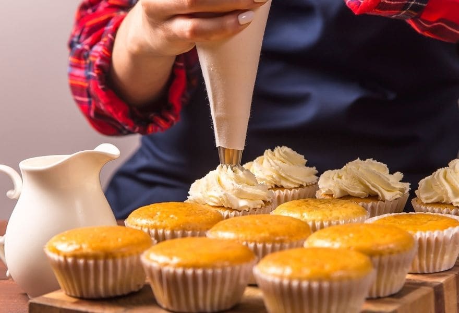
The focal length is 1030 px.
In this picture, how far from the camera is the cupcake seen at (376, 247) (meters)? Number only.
0.641
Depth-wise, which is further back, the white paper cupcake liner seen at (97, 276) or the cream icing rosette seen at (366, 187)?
cream icing rosette
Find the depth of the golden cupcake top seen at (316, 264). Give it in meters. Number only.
0.592
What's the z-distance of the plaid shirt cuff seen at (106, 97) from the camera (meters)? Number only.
0.984
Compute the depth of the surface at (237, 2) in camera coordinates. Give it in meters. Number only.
0.701
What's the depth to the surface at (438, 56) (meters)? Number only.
0.989
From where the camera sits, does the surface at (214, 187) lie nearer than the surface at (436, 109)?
yes
